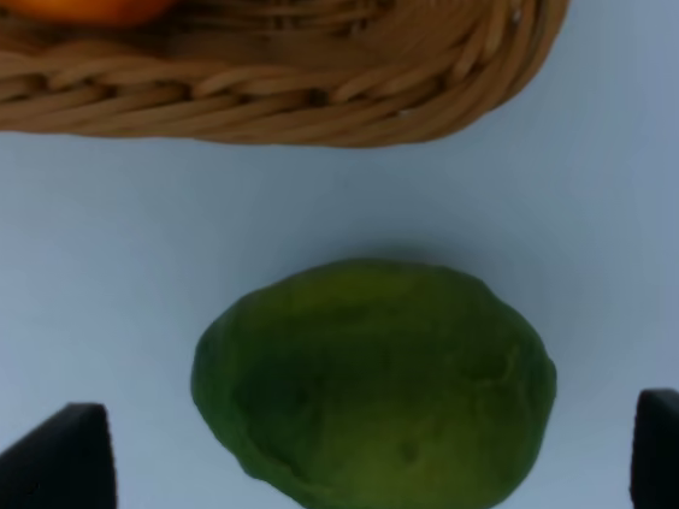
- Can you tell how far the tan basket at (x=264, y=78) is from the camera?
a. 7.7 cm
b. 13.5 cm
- b
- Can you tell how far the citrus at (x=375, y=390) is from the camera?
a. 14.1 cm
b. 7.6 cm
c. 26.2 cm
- a
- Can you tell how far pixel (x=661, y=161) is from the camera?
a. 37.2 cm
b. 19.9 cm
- b
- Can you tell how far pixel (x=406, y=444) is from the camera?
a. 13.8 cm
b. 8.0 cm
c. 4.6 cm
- a
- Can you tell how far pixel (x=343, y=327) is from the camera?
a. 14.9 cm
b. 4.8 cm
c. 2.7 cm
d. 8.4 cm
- a
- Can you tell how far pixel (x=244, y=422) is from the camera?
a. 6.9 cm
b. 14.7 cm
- b
